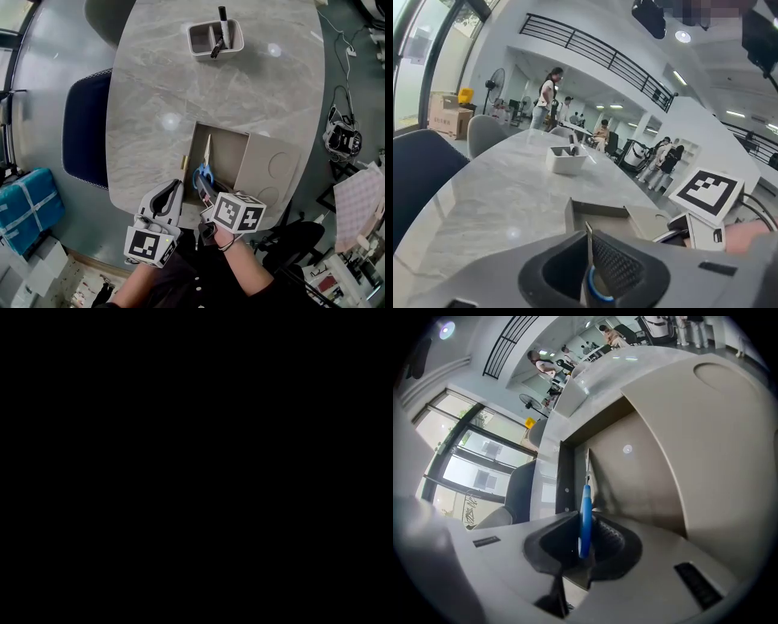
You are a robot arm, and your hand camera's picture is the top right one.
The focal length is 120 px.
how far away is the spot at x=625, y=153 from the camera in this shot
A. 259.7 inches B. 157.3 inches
B
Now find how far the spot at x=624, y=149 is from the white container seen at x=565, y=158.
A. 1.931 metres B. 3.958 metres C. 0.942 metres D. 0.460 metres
B
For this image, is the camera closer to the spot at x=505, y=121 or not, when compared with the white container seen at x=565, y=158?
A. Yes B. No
B
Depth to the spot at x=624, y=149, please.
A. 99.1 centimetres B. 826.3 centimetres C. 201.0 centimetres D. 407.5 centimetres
D
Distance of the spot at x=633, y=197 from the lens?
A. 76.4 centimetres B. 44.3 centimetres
B
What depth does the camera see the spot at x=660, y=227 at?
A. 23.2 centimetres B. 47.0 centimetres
A
